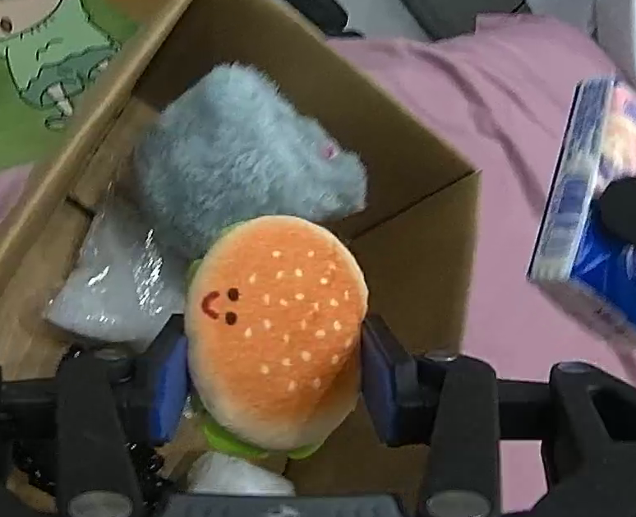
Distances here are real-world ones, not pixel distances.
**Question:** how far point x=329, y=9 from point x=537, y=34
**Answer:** 62.9 centimetres

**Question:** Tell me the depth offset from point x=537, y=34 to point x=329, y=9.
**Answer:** 53.7 centimetres

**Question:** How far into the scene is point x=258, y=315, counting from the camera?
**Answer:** 12.9 centimetres

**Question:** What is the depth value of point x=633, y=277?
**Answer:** 16.0 centimetres

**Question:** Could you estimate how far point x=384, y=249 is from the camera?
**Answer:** 30.0 centimetres

